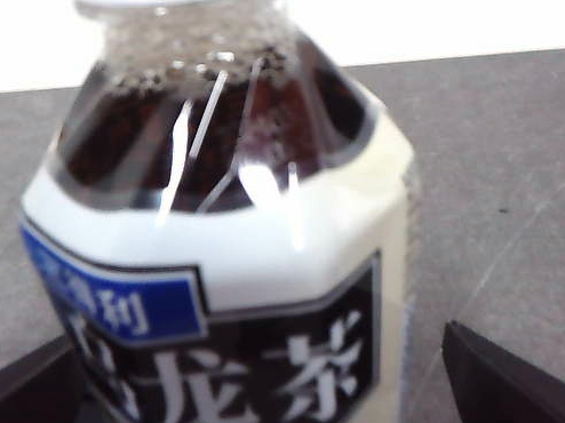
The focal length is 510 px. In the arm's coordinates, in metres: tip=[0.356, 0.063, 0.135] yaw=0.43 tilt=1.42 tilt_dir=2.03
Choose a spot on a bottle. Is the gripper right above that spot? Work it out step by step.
Bottle: pixel (223, 288)
Where the gripper would land: (270, 340)
Gap right in the picture ≈ 0.003 m
Gap up in the picture ≈ -0.044 m, ignoring height (the point only appears above the landing spot because of the viewpoint)
Picture right, in the arm's axes = (cos(yaw), sin(yaw)) = (cos(0.43), sin(0.43)) = (0.909, 0.417)
Picture up, in the arm's axes = (-sin(yaw), cos(yaw)) = (-0.417, 0.909)
Move = gap right × picture right + gap up × picture up = 0.003 × (0.909, 0.417) + (-0.044) × (-0.417, 0.909) = (0.021, -0.039) m
Target = tip + move = (0.356, 0.063) + (0.021, -0.039) = (0.377, 0.024) m
Distance to move = √(0.021² + (-0.039)²) = 0.044 m
Lined up (within 0.02 m)? 0.044 ≥ 0.02, so no
